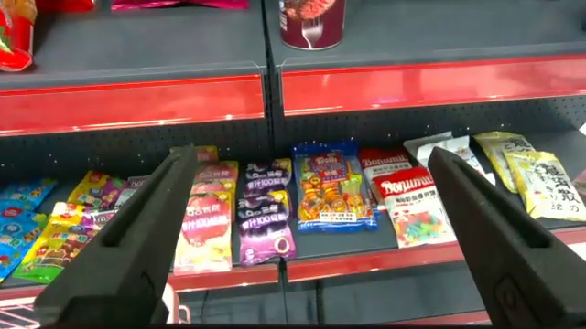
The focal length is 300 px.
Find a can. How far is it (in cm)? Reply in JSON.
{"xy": [312, 17], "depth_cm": 26.4}
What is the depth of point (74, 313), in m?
0.06
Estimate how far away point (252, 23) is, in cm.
33.1
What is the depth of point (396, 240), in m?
0.59
